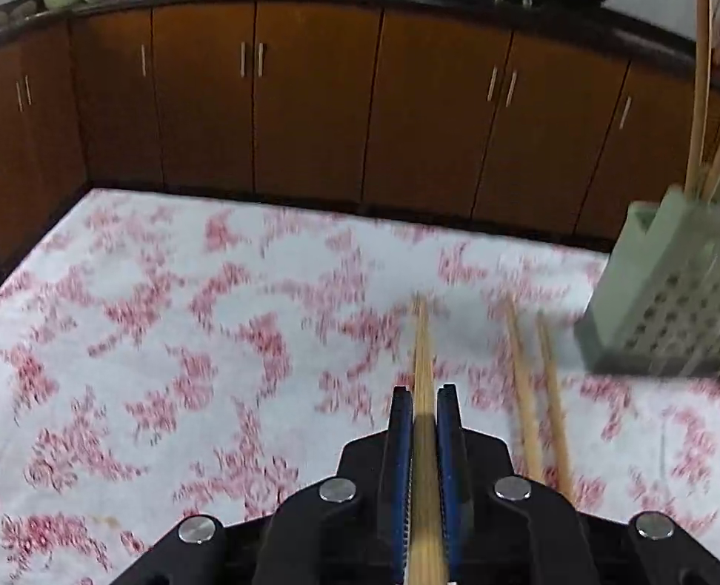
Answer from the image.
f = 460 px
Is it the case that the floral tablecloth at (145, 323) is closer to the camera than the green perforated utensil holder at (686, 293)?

no

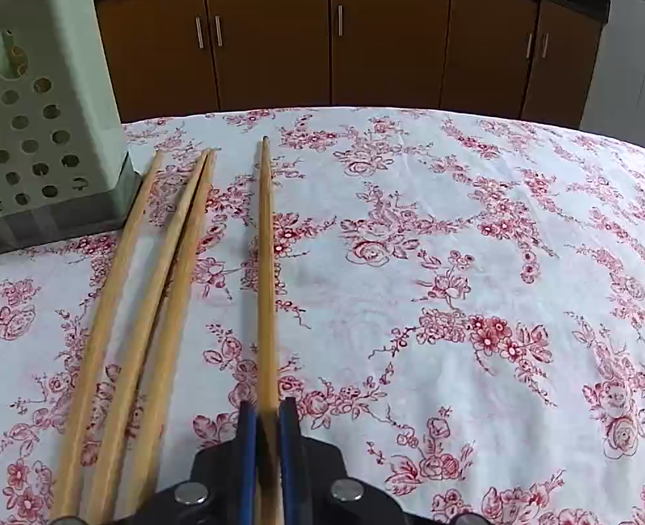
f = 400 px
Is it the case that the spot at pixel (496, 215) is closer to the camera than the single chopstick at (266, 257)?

no

